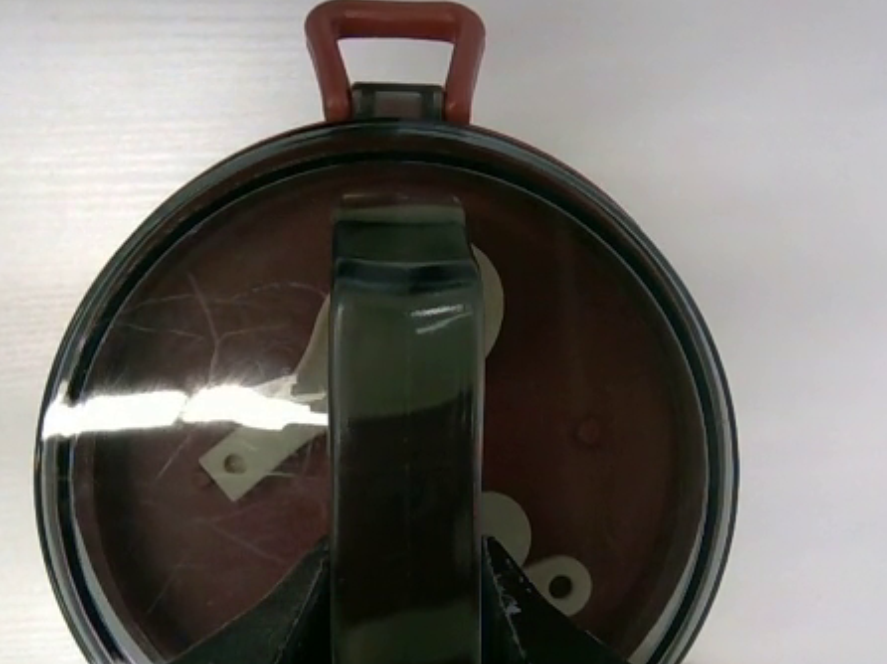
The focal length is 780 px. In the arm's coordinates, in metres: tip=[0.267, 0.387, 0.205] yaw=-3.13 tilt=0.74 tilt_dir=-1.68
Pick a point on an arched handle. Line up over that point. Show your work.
Arched handle: pixel (335, 20)
Going straight down, the gripper lands at: (406, 551)
Error right in the image ≈ -0.013 m
Error up in the image ≈ 0.103 m
Image right, in the arm's axes = (cos(yaw), sin(yaw)) = (cos(-3.13), sin(-3.13)) = (-1.000, -0.012)
Image up, in the arm's axes = (-sin(yaw), cos(yaw)) = (0.012, -1.000)
Move = error right × image right + error up × image up = -0.013 × (-1.000, -0.012) + 0.103 × (0.012, -1.000) = (0.014, -0.103) m
Target = tip + move = (0.267, 0.387) + (0.014, -0.103) = (0.281, 0.284) m
Length of the move = √(0.014² + (-0.103)²) = 0.104 m
Already lined up (within 0.02 m)? 0.104 ≥ 0.02, so no
